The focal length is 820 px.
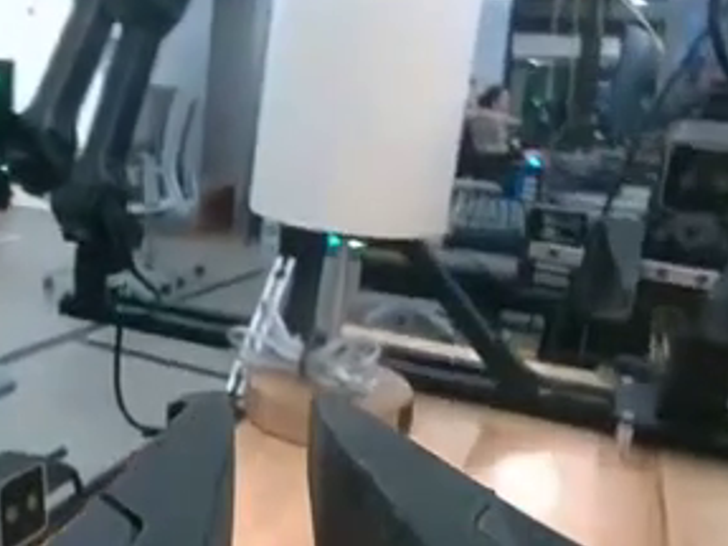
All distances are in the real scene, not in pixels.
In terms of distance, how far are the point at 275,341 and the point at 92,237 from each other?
0.299 metres

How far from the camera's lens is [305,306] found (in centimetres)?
80.0

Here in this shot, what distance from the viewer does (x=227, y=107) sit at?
534.2 cm

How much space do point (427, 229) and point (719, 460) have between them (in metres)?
0.319

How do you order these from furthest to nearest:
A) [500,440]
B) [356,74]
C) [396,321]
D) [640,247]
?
1. [396,321]
2. [500,440]
3. [356,74]
4. [640,247]

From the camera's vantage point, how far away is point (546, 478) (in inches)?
25.73

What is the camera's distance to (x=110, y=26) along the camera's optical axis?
856 millimetres

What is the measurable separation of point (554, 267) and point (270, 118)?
0.776ft

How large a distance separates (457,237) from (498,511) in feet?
3.861

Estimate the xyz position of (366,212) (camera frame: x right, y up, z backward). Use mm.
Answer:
(-1, 44, -616)

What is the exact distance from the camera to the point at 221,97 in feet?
17.486

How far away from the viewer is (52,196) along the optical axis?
0.873 m

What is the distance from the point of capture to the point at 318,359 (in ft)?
2.214

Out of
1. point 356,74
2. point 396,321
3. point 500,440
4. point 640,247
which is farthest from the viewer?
point 396,321

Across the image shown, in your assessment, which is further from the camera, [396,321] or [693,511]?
[396,321]

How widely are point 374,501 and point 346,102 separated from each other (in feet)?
1.769

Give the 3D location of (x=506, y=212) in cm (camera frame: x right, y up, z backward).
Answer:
(21.3, 9.4, -135.4)

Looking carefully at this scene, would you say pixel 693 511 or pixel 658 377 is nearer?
pixel 693 511

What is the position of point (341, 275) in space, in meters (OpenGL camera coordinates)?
(-0.021, -0.002, -0.695)

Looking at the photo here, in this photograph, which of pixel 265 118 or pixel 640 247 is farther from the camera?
pixel 265 118

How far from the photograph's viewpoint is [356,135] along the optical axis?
0.605 m

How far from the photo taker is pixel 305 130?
61.2 cm

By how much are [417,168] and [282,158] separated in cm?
9.9
